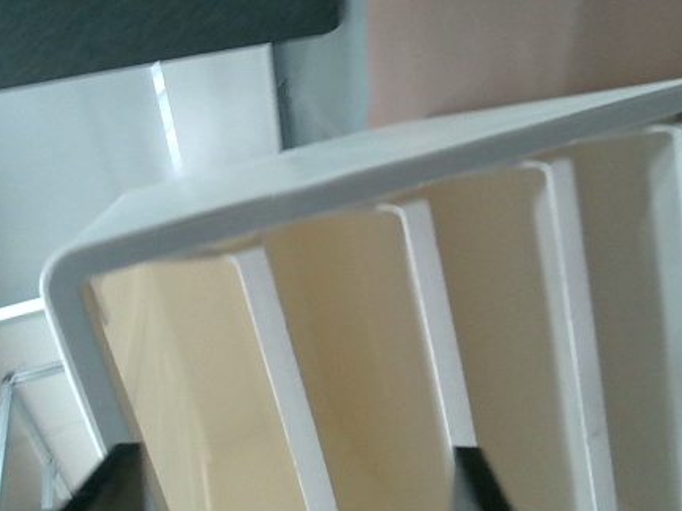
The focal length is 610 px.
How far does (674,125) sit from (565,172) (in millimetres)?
58

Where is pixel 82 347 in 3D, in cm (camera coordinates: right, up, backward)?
(-8.8, -3.2, -20.8)

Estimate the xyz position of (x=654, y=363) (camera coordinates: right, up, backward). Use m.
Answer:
(0.165, -0.057, -0.322)

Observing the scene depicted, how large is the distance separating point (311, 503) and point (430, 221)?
0.405ft

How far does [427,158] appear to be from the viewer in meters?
0.232

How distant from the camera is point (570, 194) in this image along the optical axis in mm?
265

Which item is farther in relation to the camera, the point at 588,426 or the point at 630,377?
the point at 630,377

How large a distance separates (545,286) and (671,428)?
0.122 meters

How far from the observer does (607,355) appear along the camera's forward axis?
28.4 cm

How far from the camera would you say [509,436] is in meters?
0.304

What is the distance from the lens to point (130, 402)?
234mm

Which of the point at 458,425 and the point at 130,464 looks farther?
the point at 458,425

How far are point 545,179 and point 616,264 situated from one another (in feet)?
0.213

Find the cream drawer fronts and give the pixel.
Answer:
(362, 391)

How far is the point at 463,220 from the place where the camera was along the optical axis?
26.5 cm

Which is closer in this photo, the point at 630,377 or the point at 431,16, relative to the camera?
the point at 630,377

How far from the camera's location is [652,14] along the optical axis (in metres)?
0.307

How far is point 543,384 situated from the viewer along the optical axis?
30.2cm
